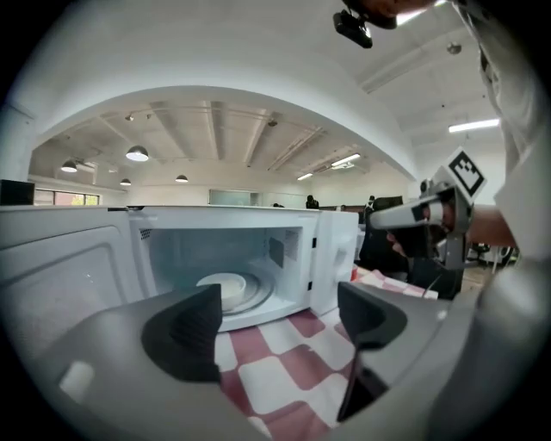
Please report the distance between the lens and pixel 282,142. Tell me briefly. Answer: Close to 4.00 m.
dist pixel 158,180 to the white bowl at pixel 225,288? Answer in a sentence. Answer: The distance is about 6.42 m.
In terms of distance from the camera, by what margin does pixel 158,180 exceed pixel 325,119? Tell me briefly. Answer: Around 2.88 m, I think.
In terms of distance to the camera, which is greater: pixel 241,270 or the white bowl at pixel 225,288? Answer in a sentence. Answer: The farther one is pixel 241,270.
